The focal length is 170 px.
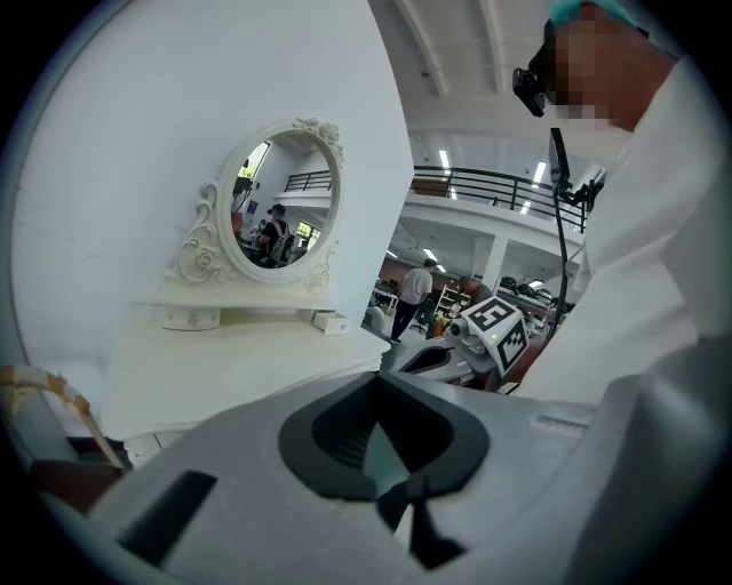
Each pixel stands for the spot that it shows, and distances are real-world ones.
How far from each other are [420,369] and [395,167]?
1.339m

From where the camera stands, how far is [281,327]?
0.639m

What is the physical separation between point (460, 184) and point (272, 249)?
13.125ft

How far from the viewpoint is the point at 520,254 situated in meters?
2.735

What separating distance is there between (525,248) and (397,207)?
2734 millimetres

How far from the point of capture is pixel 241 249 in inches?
21.37

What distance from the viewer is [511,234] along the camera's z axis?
236.5 centimetres

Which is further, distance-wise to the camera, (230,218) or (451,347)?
(230,218)

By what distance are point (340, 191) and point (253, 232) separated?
0.452 metres

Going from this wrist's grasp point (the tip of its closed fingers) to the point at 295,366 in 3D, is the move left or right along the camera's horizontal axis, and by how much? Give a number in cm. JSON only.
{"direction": "left", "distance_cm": 22.1}

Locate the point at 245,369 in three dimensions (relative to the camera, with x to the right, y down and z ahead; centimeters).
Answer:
(-30.6, 19.6, 35.0)

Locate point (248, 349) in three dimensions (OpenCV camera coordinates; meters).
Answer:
(-0.350, 0.171, 0.429)

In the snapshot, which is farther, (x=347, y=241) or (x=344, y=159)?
(x=347, y=241)

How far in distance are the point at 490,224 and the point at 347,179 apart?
2.919 meters

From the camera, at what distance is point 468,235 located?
3.178 meters

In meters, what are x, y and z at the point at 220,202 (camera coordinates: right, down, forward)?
(-0.466, -0.275, 0.405)

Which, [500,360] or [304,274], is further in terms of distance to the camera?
[304,274]

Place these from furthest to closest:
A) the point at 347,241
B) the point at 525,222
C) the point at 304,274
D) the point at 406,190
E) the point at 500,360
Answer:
the point at 525,222 → the point at 406,190 → the point at 347,241 → the point at 304,274 → the point at 500,360

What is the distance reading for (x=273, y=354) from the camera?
459 mm

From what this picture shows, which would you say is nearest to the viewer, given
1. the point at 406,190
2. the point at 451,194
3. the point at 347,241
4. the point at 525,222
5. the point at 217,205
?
the point at 217,205

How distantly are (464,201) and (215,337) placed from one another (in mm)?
3741

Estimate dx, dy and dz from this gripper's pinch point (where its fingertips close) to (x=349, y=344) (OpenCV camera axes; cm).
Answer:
(-9.6, 18.5, 62.8)

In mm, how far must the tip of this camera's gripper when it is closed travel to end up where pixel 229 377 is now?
403

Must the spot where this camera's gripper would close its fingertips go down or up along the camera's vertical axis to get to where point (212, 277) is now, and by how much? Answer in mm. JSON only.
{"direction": "up", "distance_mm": 99}

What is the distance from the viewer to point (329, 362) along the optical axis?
1.783 ft

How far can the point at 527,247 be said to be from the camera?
7.568 ft

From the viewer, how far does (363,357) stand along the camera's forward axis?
26.38 inches
